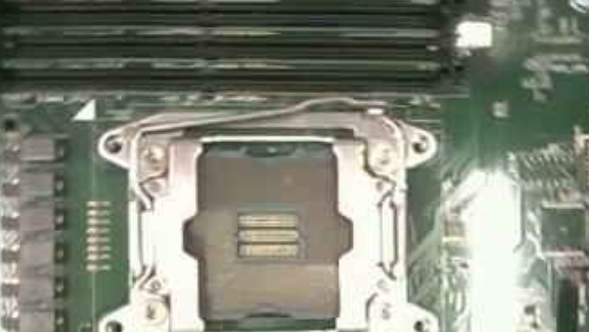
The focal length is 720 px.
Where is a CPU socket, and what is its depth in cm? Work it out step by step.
Pixel: (267, 214)
Endpoints: (130, 235), (407, 232)
Apparent span = √((407 - 130)² + (235 - 232)²) = 277 px
Actual span ≈ 8.4 cm
Distance = focal length · actual span / apparent span = 720 · 8.4 / 277 = 21.8 cm
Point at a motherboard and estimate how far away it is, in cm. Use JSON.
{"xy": [185, 242], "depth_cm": 21.4}
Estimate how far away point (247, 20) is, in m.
0.217
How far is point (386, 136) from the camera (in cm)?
21.8
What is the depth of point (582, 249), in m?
0.222
